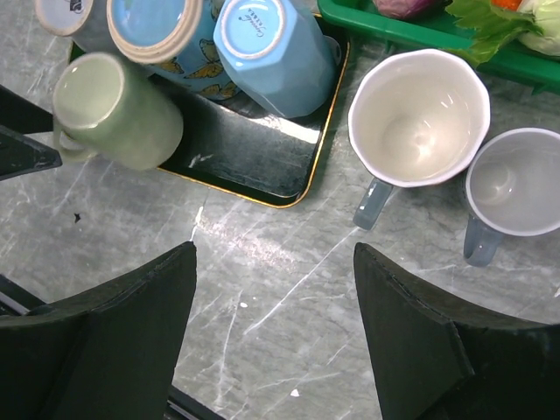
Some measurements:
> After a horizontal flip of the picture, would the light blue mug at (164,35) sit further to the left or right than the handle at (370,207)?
Right.
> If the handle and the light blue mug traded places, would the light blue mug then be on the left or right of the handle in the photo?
Right.
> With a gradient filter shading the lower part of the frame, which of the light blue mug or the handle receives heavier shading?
The handle.
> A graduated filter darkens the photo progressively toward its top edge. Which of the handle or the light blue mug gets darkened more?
The light blue mug.
